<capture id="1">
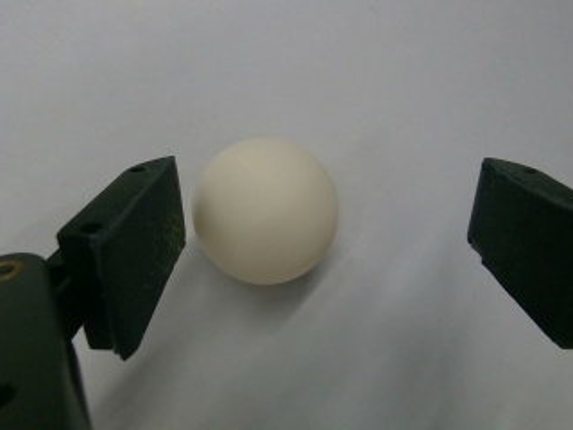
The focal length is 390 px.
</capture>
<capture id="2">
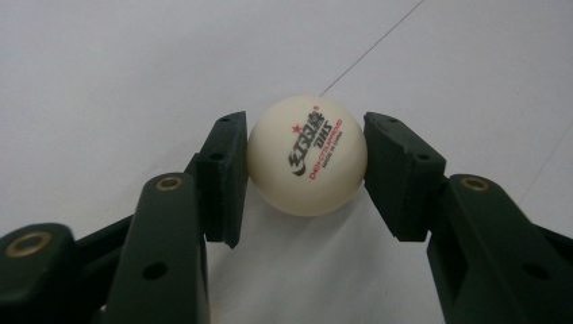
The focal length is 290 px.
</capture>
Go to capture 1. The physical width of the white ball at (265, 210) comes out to 3.7 cm.
